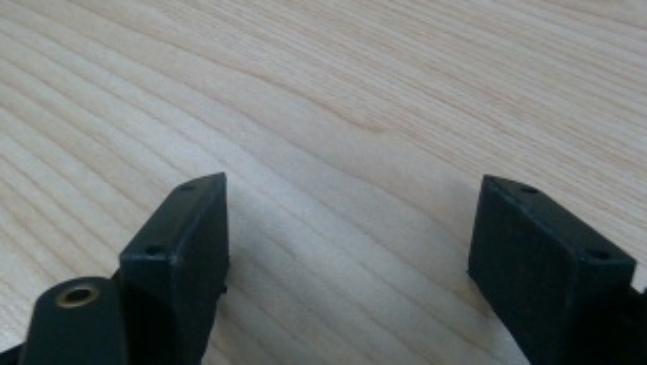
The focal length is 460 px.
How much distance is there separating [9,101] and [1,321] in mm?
66

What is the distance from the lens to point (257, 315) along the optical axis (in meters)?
0.10

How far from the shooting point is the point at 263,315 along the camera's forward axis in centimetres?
10.0

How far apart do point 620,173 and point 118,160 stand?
0.434ft

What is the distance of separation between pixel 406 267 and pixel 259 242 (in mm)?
35

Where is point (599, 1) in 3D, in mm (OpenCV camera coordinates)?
(93, -61, 157)

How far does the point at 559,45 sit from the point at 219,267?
0.13 meters

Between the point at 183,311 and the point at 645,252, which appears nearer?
the point at 183,311

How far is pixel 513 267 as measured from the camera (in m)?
0.08

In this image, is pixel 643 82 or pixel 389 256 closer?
pixel 389 256

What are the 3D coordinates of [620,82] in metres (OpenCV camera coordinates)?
(0.088, -0.029, 0.138)

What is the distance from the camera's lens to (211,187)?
8.1cm

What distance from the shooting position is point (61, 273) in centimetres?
10.3

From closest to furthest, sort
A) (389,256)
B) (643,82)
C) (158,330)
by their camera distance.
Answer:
(158,330), (389,256), (643,82)

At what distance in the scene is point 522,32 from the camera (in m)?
0.15

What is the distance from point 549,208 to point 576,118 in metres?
0.07

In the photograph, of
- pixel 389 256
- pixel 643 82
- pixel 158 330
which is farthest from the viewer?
pixel 643 82

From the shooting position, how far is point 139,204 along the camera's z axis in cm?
11.3

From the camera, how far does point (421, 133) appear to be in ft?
0.42

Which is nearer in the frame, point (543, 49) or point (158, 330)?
point (158, 330)

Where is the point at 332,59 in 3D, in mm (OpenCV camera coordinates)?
(3, -37, 140)

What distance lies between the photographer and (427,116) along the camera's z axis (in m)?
0.13

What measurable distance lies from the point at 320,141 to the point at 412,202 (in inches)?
1.17
